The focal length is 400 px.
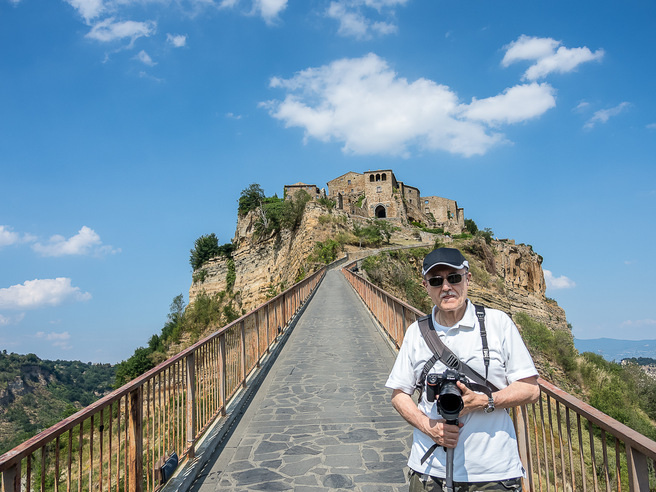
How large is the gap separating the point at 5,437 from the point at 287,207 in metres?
55.3

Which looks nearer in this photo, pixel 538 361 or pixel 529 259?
pixel 538 361

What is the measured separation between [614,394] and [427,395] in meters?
25.2

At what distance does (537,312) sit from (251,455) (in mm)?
42470

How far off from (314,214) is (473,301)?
71.8ft

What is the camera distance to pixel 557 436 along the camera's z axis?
41.4 feet

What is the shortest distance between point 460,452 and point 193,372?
3444mm

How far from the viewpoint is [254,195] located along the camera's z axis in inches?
2377

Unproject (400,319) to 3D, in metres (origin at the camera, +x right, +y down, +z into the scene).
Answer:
(1.65, 1.68, 9.05)

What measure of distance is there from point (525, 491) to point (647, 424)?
18.2m

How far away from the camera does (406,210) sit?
7138 centimetres

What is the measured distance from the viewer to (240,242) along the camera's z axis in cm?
6062

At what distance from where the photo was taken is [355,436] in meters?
5.20

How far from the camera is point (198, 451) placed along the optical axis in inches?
183

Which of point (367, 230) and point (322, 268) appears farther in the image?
point (367, 230)

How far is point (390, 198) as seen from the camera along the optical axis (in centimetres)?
6794

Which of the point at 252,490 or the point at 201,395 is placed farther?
the point at 201,395

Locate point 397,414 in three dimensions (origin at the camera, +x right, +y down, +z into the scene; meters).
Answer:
(1.06, 2.57, 6.03)

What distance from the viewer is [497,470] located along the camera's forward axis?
2.14 m

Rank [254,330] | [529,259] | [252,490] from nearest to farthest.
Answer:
[252,490], [254,330], [529,259]

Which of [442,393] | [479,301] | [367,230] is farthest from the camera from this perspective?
[367,230]

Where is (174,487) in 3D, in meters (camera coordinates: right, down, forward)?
(-1.51, 2.37, 3.89)

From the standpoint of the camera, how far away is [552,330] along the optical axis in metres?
34.6
